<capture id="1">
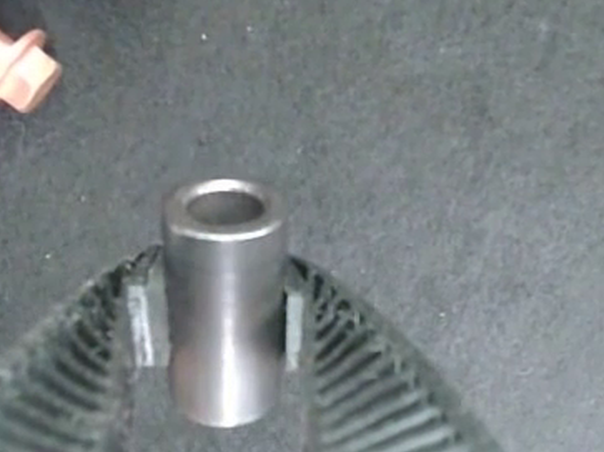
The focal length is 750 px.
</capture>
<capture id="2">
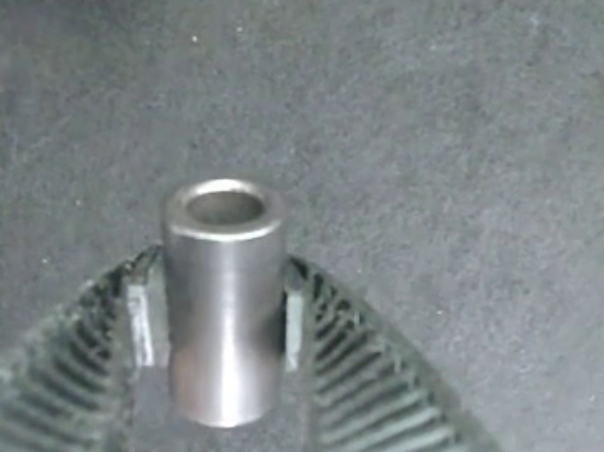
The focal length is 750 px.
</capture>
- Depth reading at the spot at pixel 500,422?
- 225 mm
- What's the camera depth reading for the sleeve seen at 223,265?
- 113 mm
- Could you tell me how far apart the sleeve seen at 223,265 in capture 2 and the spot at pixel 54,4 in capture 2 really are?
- 98 mm
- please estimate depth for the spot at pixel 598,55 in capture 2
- 191 mm
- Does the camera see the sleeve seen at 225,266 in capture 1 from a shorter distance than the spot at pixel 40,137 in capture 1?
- Yes
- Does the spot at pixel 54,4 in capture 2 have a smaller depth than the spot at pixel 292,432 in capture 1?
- Yes
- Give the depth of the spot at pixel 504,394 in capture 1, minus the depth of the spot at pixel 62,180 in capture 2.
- 34 mm
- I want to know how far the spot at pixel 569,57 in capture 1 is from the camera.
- 191 mm
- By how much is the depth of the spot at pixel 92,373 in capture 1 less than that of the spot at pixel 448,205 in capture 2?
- 103 mm
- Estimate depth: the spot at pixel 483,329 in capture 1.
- 215 mm
